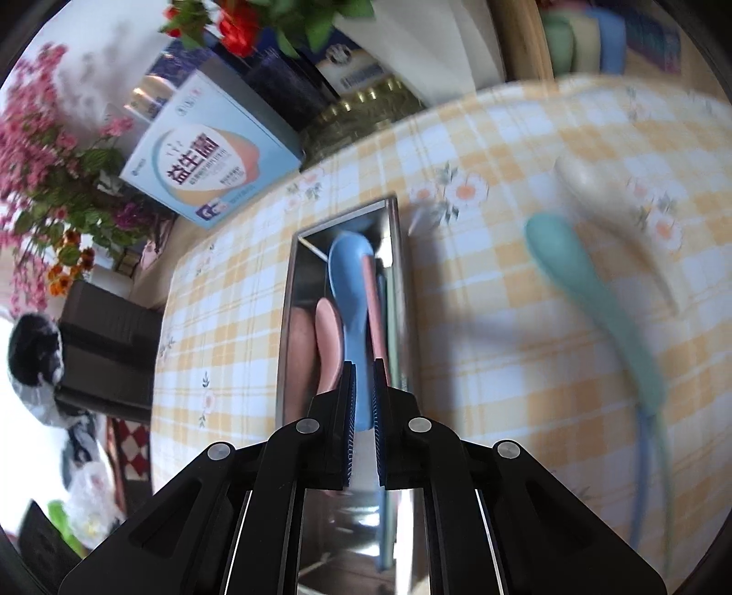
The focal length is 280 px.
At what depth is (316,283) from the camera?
23.9 centimetres

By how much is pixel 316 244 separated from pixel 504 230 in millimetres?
154

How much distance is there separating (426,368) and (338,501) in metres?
0.121

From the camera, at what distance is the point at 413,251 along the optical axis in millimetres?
217

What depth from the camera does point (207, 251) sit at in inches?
16.34

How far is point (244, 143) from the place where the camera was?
0.358 meters

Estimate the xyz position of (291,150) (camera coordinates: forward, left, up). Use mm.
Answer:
(388, 109, 241)

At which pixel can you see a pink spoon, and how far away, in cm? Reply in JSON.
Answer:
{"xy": [327, 330], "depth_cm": 20.6}

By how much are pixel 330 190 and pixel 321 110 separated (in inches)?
10.92

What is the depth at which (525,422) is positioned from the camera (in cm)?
13.6

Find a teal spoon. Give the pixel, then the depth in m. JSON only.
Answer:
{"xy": [577, 266], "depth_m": 0.137}

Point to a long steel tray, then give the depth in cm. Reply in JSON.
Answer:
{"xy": [287, 321], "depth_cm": 20.3}

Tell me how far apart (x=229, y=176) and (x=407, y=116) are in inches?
11.96

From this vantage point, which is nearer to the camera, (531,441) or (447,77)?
(531,441)

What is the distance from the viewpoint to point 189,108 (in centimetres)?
27.4

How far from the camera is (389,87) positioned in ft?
1.244

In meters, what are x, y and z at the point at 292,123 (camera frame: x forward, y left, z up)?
(0.433, 0.126, 0.331)

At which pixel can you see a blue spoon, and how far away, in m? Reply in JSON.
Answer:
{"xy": [350, 266], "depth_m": 0.219}

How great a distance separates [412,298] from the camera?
0.643 ft

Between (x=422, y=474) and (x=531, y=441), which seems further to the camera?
(x=531, y=441)

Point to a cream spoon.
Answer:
[609,202]

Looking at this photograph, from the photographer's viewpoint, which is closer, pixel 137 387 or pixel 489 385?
pixel 489 385
